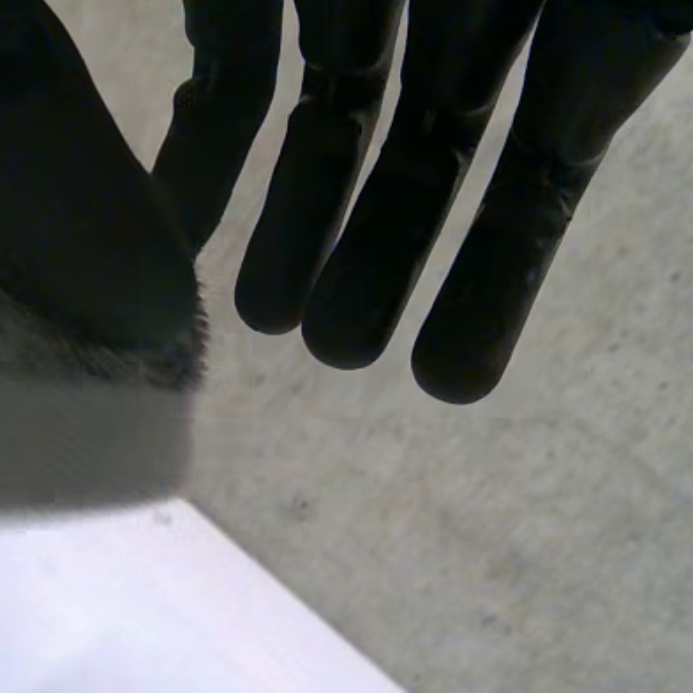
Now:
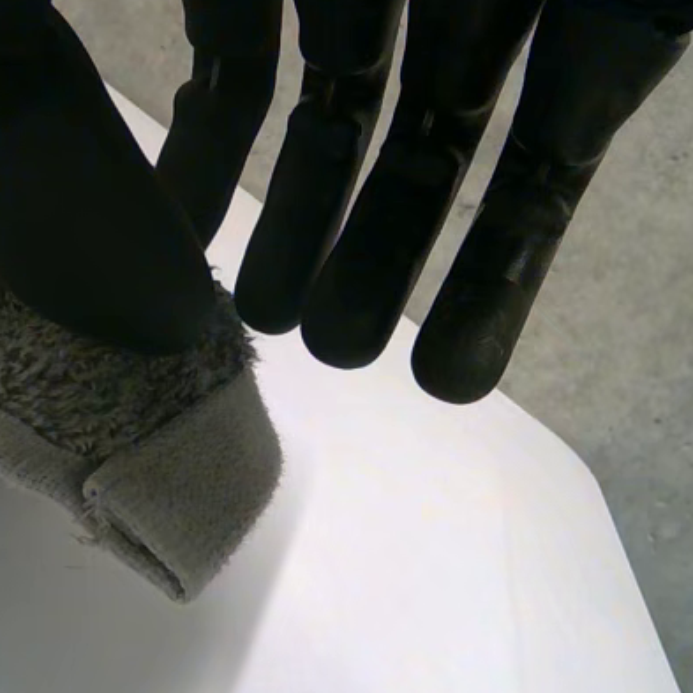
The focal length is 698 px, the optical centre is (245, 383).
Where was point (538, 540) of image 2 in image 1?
out of view
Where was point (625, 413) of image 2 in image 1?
out of view
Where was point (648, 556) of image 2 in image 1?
out of view
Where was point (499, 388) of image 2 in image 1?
out of view
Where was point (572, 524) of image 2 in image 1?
out of view
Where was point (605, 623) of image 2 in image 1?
out of view
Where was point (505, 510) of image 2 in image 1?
out of view
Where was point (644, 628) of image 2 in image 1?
out of view
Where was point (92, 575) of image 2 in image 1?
out of view
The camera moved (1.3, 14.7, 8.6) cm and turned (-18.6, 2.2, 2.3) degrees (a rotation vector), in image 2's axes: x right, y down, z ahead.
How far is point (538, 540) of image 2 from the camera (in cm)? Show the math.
Match in image 1: out of view, so can't triangulate
Estimated depth: about 41.7 cm
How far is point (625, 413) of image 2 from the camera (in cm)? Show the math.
Match in image 1: out of view, so can't triangulate
Estimated depth: about 62.8 cm
